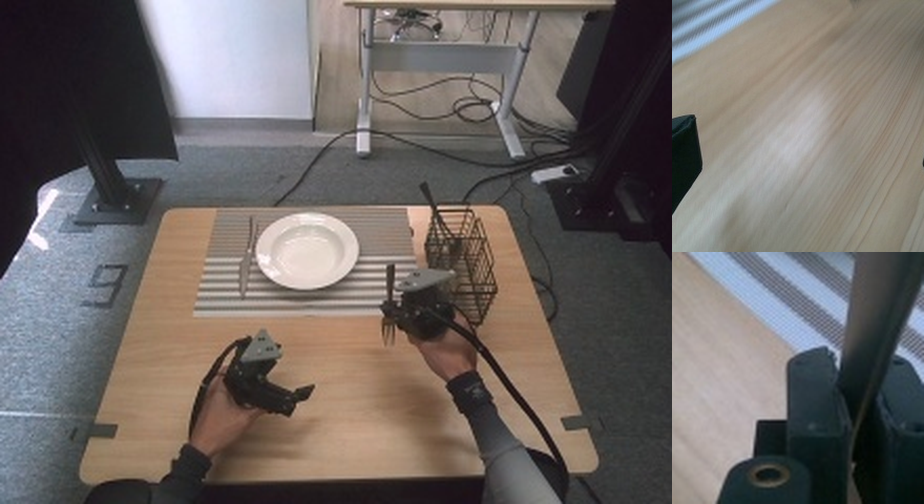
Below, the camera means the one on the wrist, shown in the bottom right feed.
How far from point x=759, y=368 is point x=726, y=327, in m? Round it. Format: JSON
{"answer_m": 0.03}

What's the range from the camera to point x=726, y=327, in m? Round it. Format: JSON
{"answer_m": 0.23}

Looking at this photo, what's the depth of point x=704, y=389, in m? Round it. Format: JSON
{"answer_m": 0.22}

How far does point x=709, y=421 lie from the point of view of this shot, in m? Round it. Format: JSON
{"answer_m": 0.21}

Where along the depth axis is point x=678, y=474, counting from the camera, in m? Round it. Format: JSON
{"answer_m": 0.20}

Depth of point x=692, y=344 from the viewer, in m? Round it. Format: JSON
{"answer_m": 0.23}

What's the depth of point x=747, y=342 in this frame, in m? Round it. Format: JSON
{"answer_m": 0.23}

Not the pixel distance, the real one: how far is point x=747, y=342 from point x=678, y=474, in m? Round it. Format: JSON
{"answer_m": 0.07}

